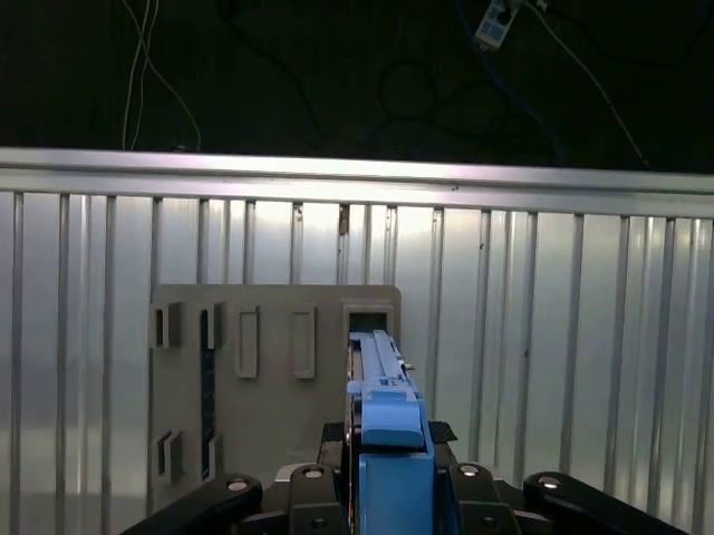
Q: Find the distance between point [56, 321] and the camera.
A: Roughly 37.7 centimetres.
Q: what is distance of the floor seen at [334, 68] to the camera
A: 118.2 centimetres or so.
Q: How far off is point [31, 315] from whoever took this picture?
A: Roughly 37.7 centimetres from the viewpoint.
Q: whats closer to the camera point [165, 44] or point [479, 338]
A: point [479, 338]
